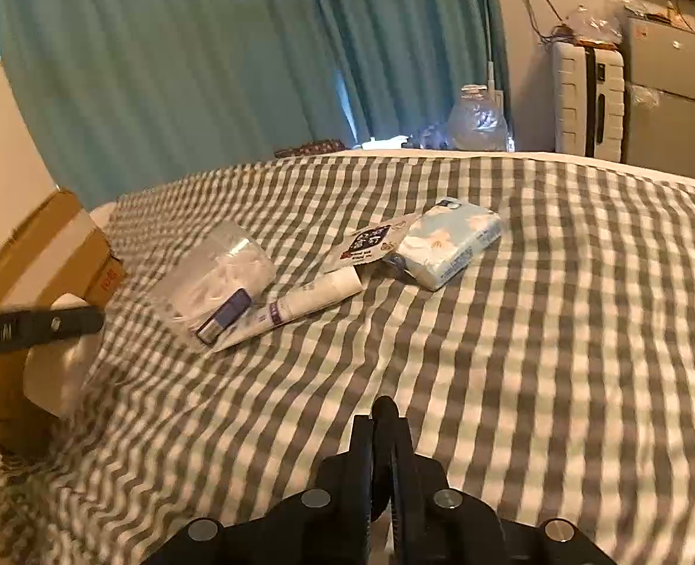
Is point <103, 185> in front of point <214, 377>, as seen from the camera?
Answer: no
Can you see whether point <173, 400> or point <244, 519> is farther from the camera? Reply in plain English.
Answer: For point <173, 400> versus point <244, 519>, the deeper object is point <173, 400>.
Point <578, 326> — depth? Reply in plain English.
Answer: Point <578, 326> has a depth from the camera of 18 centimeters.
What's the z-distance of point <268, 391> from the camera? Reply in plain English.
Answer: From where the picture was taken, point <268, 391> is about 21 centimeters away.
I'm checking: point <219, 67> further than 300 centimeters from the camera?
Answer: no
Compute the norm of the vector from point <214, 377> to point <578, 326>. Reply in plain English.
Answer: The 3D distance between point <214, 377> and point <578, 326> comes to 24 centimeters.
